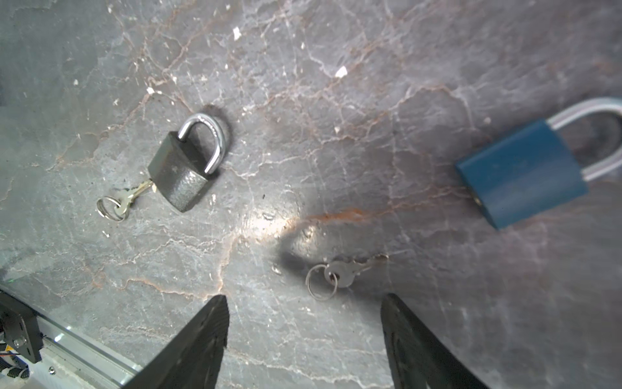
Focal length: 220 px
Operator: If the padlock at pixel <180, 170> and the small key at pixel <340, 269> were accidentally swapped, on which side of the padlock would the small key at pixel <340, 269> then be, left or right?
a. right b. left
Robot: b
Operator: Measuring sideways from the padlock, which edge of the frame, right or left, could a ruler reach only in the longest distance?
a. right b. left
Robot: a
